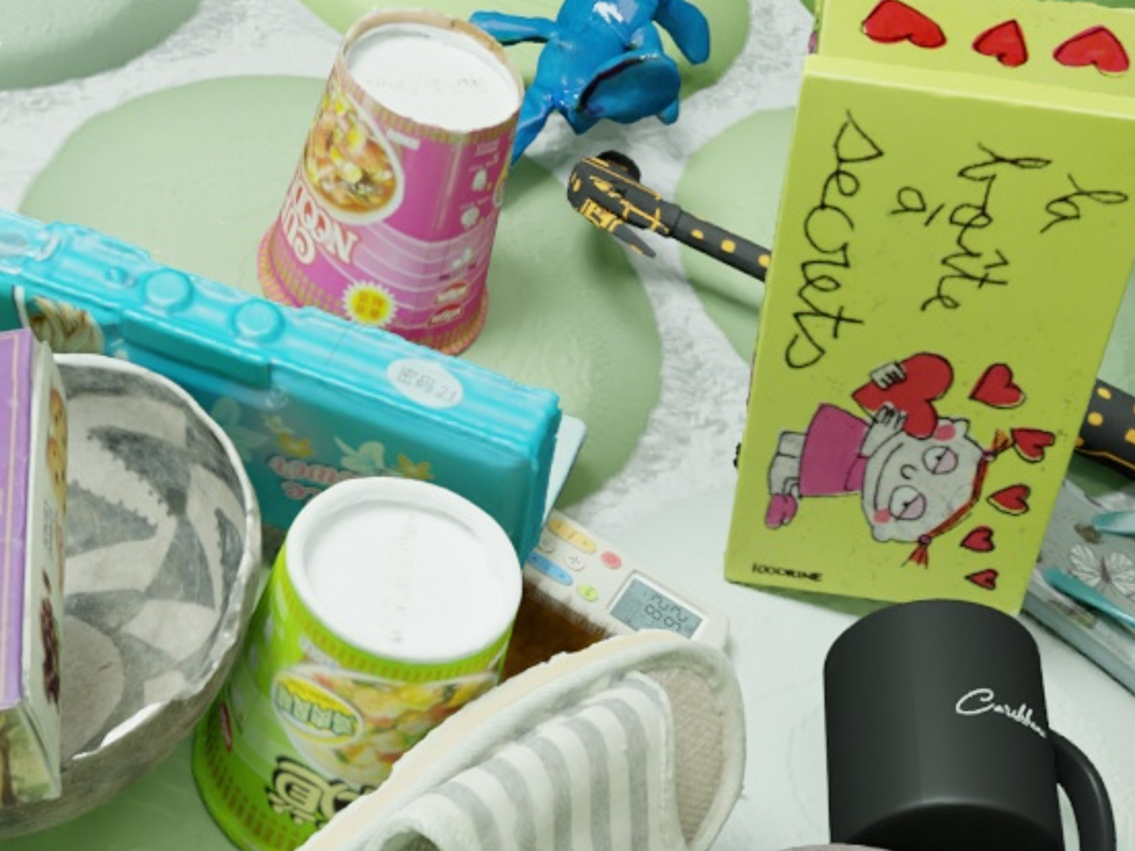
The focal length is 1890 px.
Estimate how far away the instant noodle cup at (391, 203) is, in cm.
73.4
